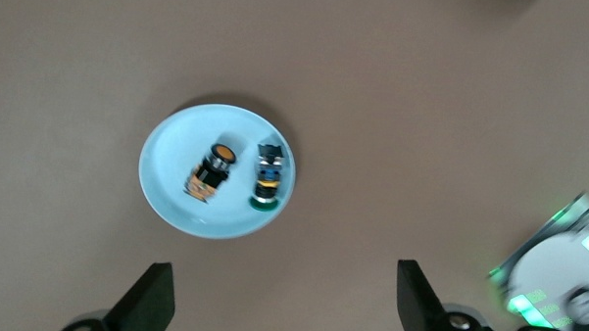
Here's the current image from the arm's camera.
Question: In the tool frame, where vertically is the light blue plate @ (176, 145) compared with the gripper's line of pointing, in cm?
Answer: Up by 1 cm

Question: What's the approach-axis offset to the light blue plate from the fingertips?
[A] 54 cm
[B] 98 cm
[C] 30 cm
[D] 177 cm
Answer: C

Question: How much left-right adjustment before the fingers are lined up with the light blue plate?
[A] right by 15 cm
[B] left by 15 cm
Answer: B

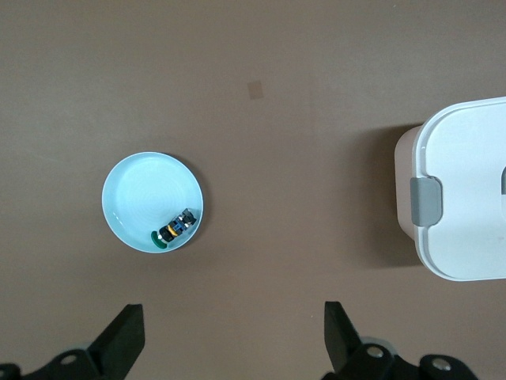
Question: In the tool frame, where vertically is the light blue plate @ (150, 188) compared with the gripper's line of pointing?
[A] down by 4 cm
[B] up by 4 cm
Answer: B

Question: What's the approach-axis offset to the light blue plate from the fingertips?
[A] 40 cm
[B] 119 cm
[C] 23 cm
[D] 69 cm
Answer: A

Question: How much left-right adjustment before the fingers are lined up with the light blue plate?
[A] right by 18 cm
[B] left by 18 cm
Answer: B

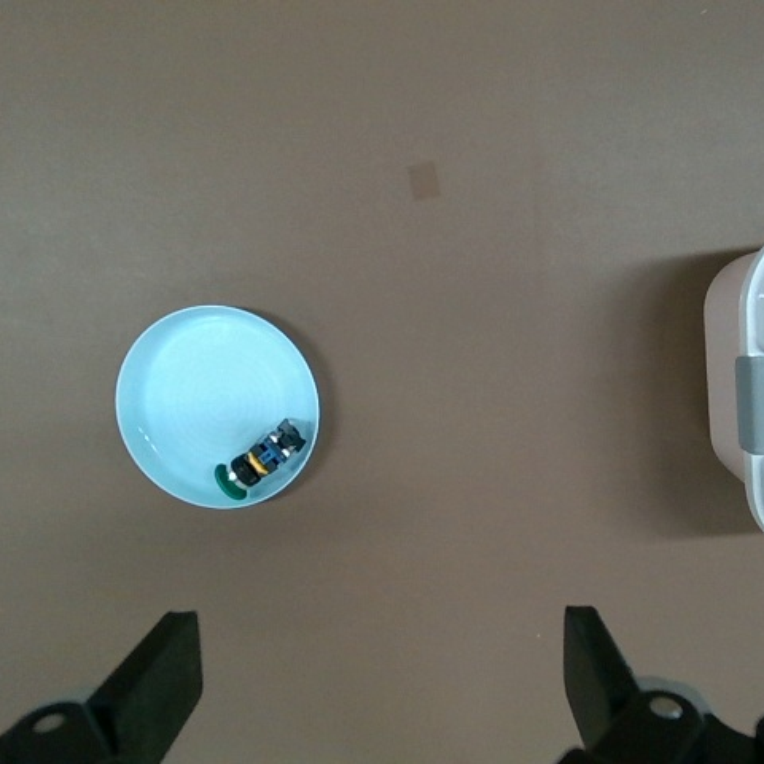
Question: In the tool frame, where vertically is the light blue plate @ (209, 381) compared with the gripper's line of pointing?
[A] down by 3 cm
[B] up by 3 cm
Answer: B

Question: What's the approach-axis offset to the light blue plate from the fingertips?
[A] 81 cm
[B] 40 cm
[C] 20 cm
Answer: B

Question: How much left-right adjustment before the fingers are lined up with the light blue plate?
[A] left by 19 cm
[B] right by 19 cm
Answer: A

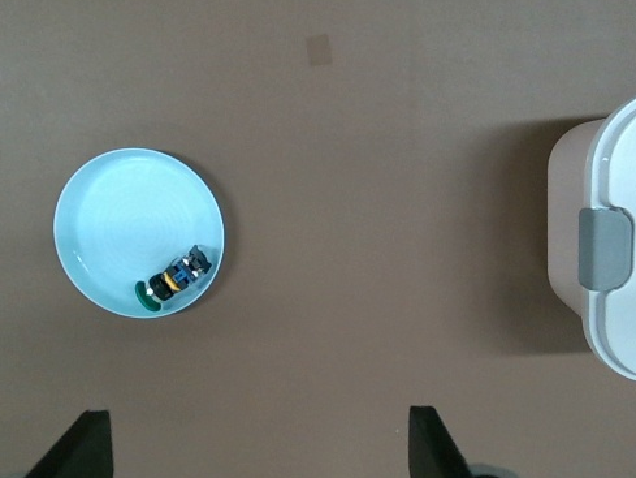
Question: In the tool frame, where vertically is the light blue plate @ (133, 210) compared with the gripper's line of pointing?
[A] up by 5 cm
[B] down by 5 cm
Answer: A

Question: What's the approach-axis offset to the light blue plate from the fingertips?
[A] 39 cm
[B] 65 cm
Answer: A

Question: How much left-right adjustment before the fingers are lined up with the light blue plate?
[A] right by 17 cm
[B] left by 17 cm
Answer: B

